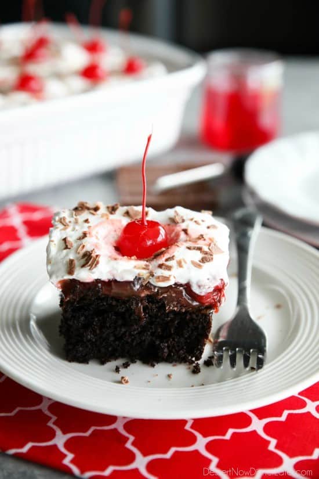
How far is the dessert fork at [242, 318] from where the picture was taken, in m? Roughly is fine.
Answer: About 0.45 metres
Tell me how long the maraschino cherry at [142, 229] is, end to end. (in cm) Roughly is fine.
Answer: About 6 centimetres
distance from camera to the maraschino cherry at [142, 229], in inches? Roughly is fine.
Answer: About 17 inches
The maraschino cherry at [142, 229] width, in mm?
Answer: About 19 millimetres
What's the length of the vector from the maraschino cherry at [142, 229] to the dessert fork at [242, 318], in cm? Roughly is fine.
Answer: About 6 centimetres
